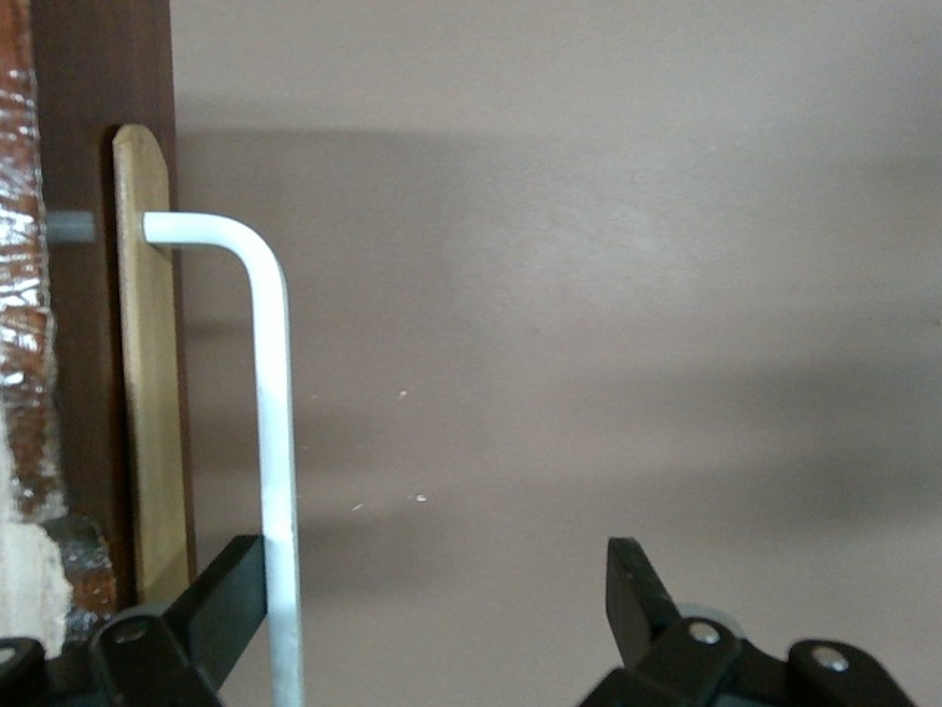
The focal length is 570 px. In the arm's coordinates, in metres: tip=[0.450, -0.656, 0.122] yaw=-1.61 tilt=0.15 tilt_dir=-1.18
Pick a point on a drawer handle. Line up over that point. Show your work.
Drawer handle: at (274, 427)
Where the gripper would land: (421, 474)
Error right in the picture ≈ -0.040 m
Error up in the picture ≈ 0.047 m
Picture right, in the arm's axes = (cos(yaw), sin(yaw)) = (cos(-1.61), sin(-1.61)) = (-0.039, -0.999)
Picture up, in the arm's axes = (-sin(yaw), cos(yaw)) = (0.999, -0.039)
Move = error right × picture right + error up × picture up = -0.040 × (-0.039, -0.999) + 0.047 × (0.999, -0.039) = (0.049, 0.038) m
New position = tip + move = (0.450, -0.656) + (0.049, 0.038) = (0.499, -0.618) m
Distance to move = √(0.049² + 0.038²) = 0.062 m
Lined up to begin with (within 0.02 m)? 0.062 ≥ 0.02, so no
